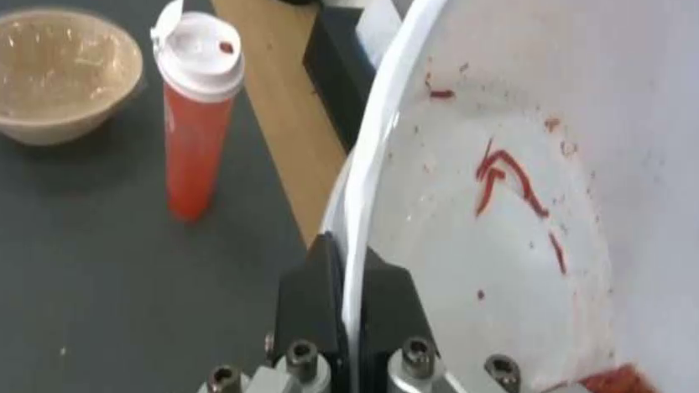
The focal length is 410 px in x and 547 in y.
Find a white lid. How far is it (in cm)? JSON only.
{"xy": [200, 60], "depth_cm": 40.1}
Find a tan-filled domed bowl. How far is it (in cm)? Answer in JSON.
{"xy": [37, 76], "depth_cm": 52.4}
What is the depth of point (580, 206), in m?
0.204
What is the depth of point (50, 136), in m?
0.472
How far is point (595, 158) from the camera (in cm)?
19.9
